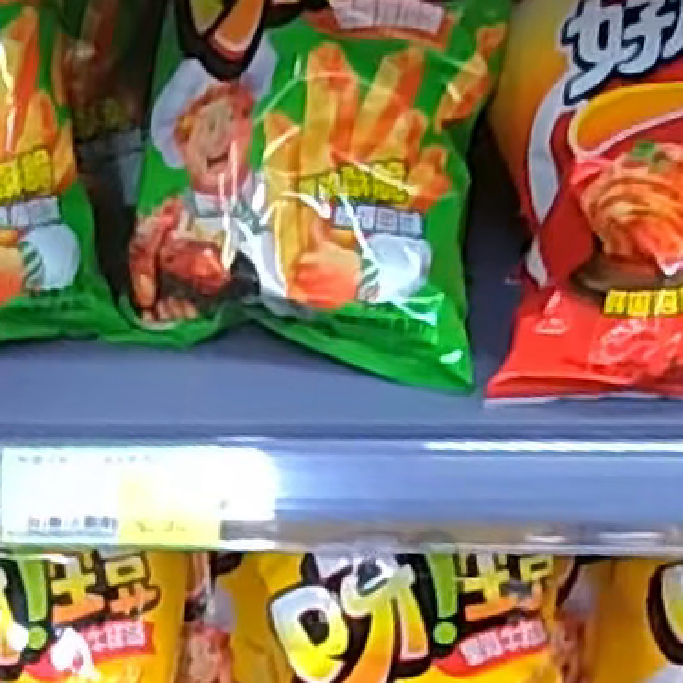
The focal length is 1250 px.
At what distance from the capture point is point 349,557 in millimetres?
512

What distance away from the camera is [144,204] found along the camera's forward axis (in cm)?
51.1

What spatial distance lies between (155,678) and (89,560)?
5.9cm

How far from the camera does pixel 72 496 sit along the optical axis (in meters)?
0.457

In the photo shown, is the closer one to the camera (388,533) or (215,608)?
(388,533)

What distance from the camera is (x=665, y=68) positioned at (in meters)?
0.496

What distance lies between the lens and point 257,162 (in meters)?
0.486

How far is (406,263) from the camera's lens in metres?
0.482

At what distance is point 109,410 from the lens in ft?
1.697

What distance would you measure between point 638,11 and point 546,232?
3.50 inches

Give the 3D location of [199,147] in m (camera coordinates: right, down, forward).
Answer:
(-0.057, -0.076, 0.501)

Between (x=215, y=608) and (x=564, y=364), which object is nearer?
(x=564, y=364)

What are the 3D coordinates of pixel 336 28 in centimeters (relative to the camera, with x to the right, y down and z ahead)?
(-0.3, -11.9, 49.4)

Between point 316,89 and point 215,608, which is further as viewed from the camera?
point 215,608

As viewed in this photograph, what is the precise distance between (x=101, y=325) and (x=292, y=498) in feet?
0.354

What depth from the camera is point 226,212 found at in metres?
0.489

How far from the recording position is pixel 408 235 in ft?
1.588

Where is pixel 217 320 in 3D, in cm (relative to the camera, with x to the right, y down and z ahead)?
(-5.2, -0.9, 52.1)

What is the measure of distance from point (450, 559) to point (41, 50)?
25.9cm

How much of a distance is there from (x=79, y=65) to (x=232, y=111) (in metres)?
0.126

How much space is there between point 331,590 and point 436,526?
0.166ft
